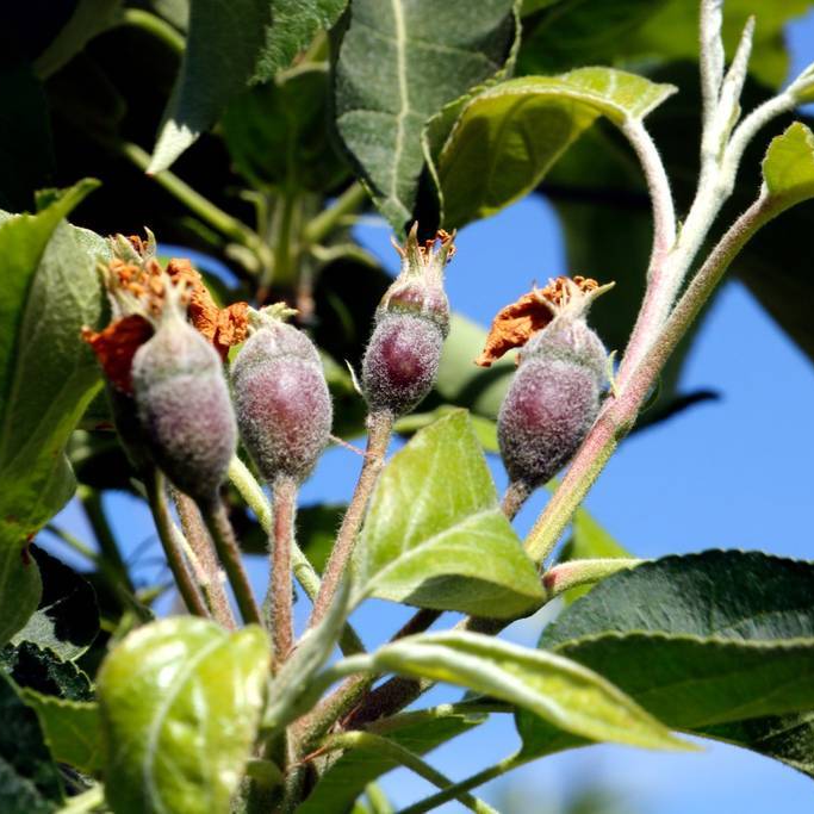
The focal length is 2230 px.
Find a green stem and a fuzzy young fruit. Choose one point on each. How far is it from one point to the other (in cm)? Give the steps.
Green stem: pixel (639, 380), depth ≈ 23.2 cm
Fuzzy young fruit: pixel (185, 403), depth ≈ 19.5 cm
Gap across the image ≈ 4.3 cm
Depth gap = 23.2 - 19.5 = 3.7 cm
Distance = √(gap across the image² + depth gap²) = √(4.3² + 3.7²) = 5.7 cm
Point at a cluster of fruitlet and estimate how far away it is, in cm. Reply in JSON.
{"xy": [296, 370], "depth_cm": 21.6}
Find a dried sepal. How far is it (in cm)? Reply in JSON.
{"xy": [534, 315], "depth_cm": 23.3}
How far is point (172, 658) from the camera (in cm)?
17.8
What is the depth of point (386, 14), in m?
0.287
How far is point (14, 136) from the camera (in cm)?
28.7
